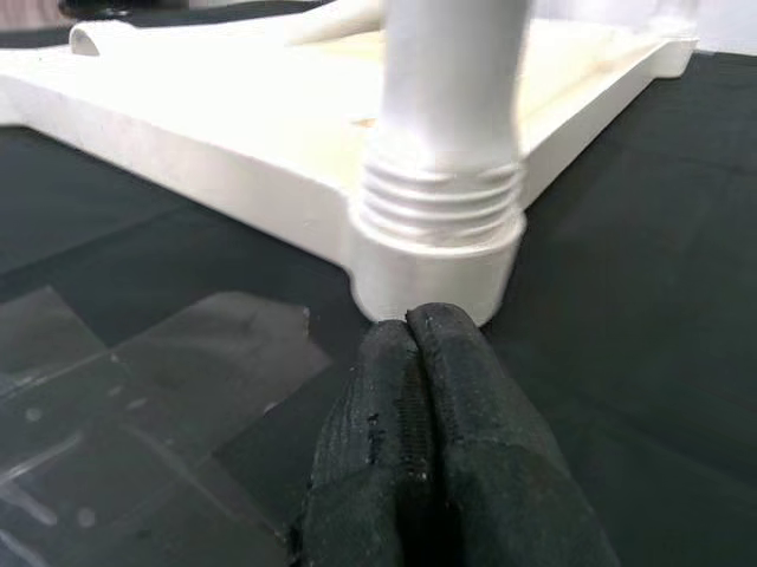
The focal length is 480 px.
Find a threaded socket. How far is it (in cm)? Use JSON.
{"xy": [439, 226], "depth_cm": 12.5}
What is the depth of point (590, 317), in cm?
16.1
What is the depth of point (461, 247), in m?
0.128
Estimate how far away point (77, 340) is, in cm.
14.1
